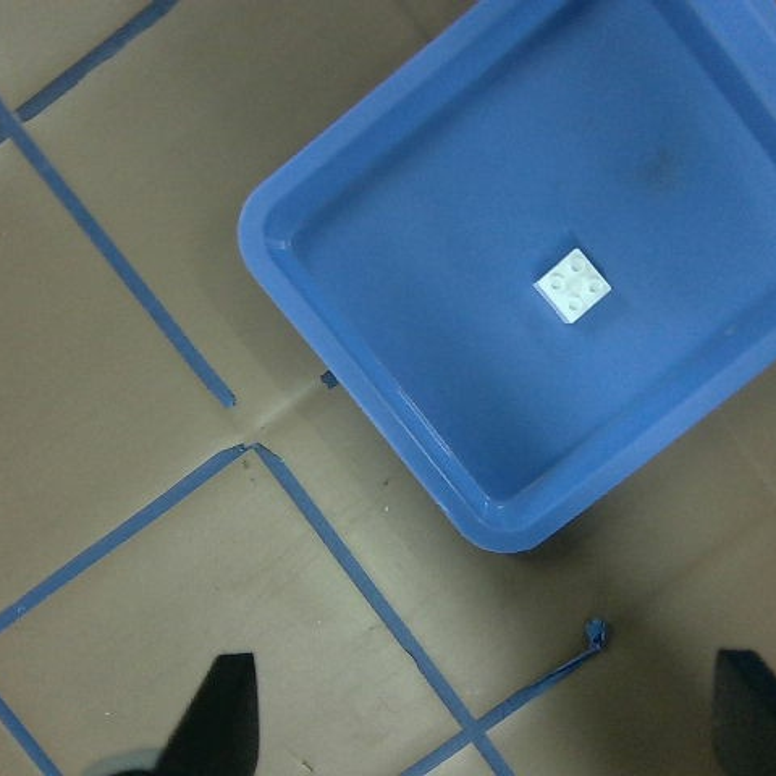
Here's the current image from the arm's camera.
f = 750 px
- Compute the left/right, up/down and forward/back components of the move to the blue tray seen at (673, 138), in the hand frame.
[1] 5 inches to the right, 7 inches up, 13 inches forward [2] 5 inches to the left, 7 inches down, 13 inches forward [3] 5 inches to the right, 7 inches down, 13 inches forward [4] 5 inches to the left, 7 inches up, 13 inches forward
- 1
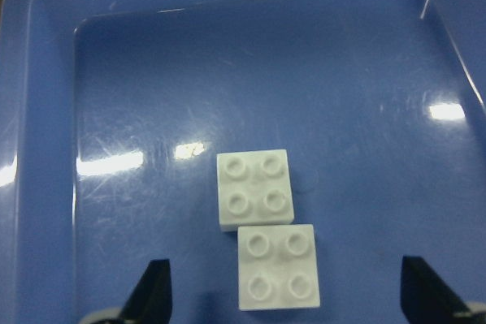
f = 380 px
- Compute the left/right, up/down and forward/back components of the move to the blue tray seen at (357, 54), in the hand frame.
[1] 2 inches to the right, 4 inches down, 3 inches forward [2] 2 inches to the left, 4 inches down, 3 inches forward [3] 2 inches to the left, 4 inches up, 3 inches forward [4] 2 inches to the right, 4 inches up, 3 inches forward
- 4
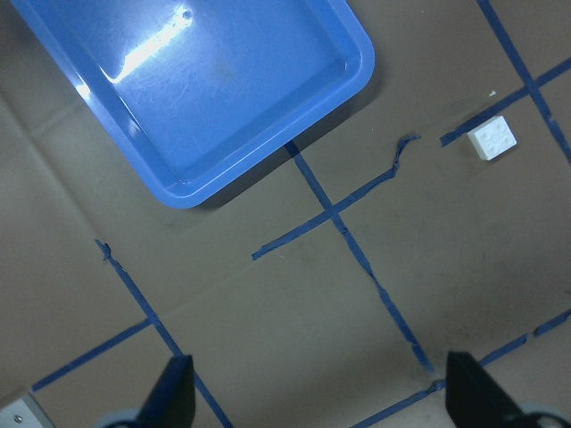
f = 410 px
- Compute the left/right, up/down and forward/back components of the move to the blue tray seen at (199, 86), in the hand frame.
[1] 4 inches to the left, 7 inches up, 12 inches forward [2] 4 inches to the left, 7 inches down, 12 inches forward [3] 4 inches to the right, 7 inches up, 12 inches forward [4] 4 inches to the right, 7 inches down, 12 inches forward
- 1
